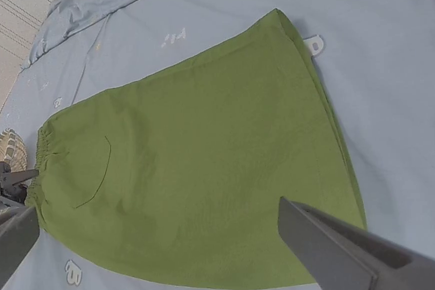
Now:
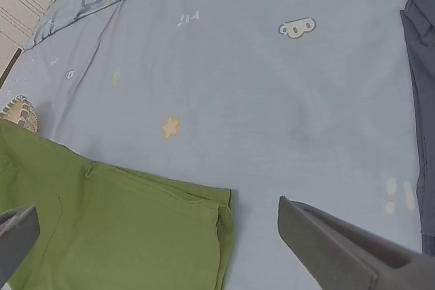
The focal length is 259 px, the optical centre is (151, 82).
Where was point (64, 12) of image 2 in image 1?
[54, 30]
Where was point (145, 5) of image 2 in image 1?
[128, 23]
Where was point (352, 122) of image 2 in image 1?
[370, 203]
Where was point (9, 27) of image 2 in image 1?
[11, 42]
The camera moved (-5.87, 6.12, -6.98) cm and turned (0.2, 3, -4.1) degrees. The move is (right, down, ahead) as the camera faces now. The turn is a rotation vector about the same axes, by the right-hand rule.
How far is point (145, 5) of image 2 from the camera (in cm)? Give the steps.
Match in image 1: (128, 23)
Lens distortion: small
Without the rotation = (128, 23) rotated by (-0.2, -3, 4.1) degrees = (119, 22)
Shift in x = 119 - 145 = -26 px
Pixels from centre = 119 - 151 = -32 px
Depth = (focal length * move right - pixels from centre * move ahead) / shift = (259 * (-5.87) - (-32) * (-6.98)) / (-26) = (-1520.33 - 223.36) / (-26) = -1743.69 / (-26) = 67.1 cm
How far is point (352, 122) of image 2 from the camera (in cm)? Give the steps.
Match in image 1: (370, 203)
Lens distortion: too large to triangulate
Depth by eye ~ 22.4 cm
